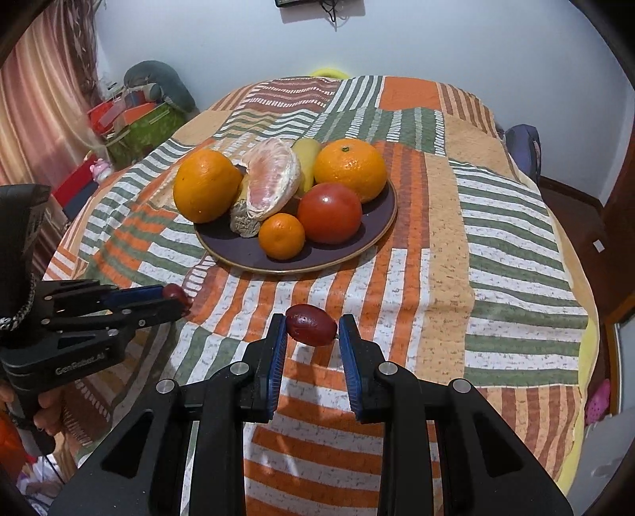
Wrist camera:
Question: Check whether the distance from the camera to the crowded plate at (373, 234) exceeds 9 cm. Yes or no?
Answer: Yes

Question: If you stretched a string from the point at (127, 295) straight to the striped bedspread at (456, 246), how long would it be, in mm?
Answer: I get 259 mm.

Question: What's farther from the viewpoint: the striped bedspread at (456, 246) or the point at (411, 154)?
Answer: The point at (411, 154), I'd say.

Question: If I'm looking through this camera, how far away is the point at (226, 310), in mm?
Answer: Around 172 mm.

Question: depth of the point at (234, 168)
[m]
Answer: I'd say 0.186 m.

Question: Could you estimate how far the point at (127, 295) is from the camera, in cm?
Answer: Its depth is about 14.9 cm.

